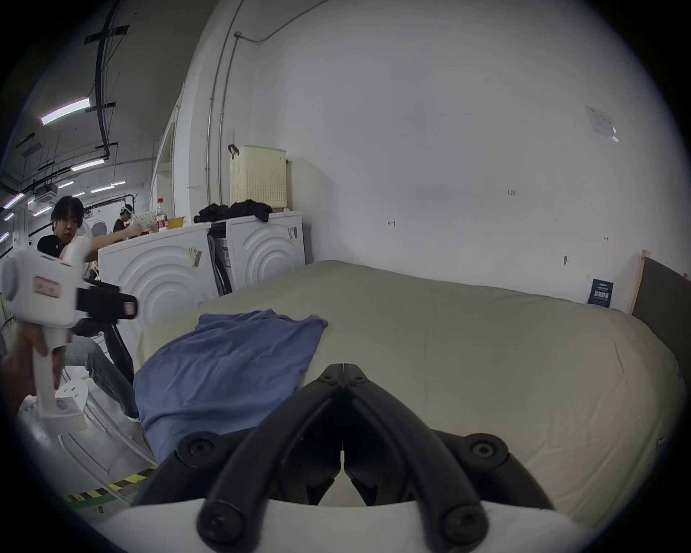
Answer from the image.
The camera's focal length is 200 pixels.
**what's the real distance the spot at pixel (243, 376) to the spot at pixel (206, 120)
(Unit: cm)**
209.1 centimetres or so.

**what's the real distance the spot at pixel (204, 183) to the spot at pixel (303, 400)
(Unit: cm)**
198.4 centimetres or so.

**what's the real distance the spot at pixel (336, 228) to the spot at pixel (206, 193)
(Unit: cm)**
122.0 centimetres or so.

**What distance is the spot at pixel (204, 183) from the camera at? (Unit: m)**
It's roughly 1.386 metres from the lens.

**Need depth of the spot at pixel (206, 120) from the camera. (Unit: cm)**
119.2 centimetres, roughly.

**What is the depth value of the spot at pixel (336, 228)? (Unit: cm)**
It's 133.3 centimetres away.

